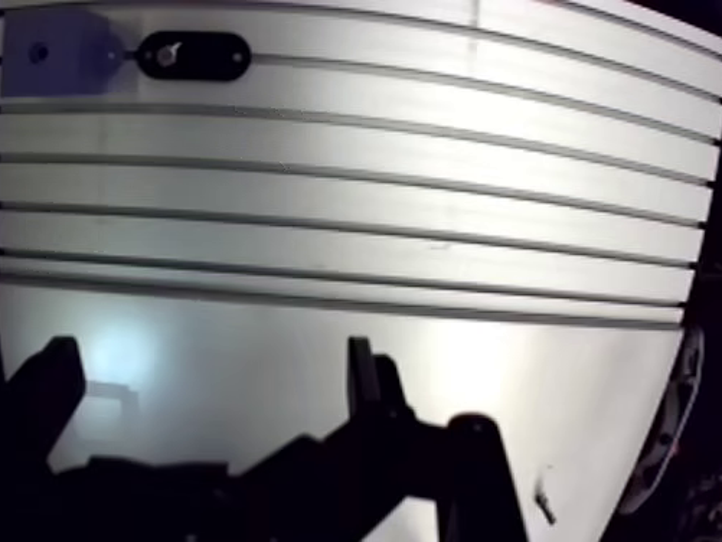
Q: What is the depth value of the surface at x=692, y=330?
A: 60.1 cm.
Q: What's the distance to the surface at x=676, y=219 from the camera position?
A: 56.8 cm.
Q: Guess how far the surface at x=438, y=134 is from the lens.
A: 51.3 cm.
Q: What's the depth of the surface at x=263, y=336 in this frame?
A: 54.2 cm.
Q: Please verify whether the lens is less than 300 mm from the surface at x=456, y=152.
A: No.
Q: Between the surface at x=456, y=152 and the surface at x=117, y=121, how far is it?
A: 32.2 cm.
